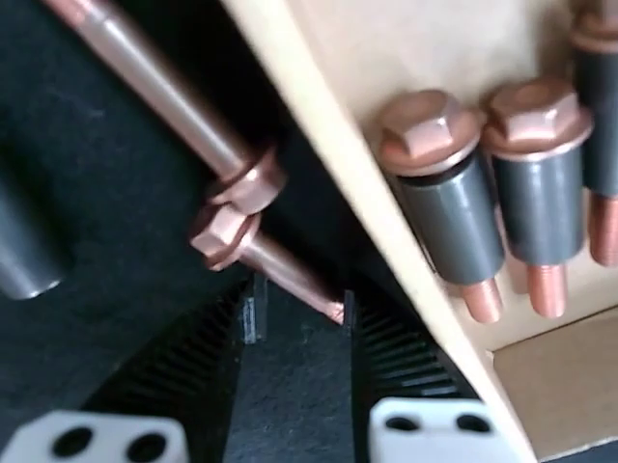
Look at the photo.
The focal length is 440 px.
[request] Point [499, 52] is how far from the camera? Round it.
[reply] 9 cm
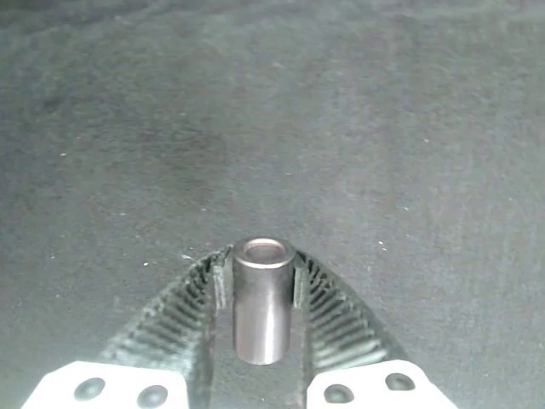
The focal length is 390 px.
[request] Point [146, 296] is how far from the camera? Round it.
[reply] 19 cm
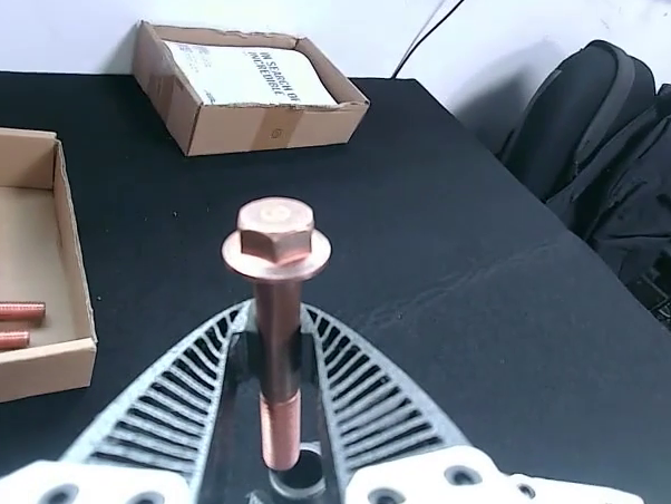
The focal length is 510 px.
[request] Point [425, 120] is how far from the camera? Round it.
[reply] 59 cm
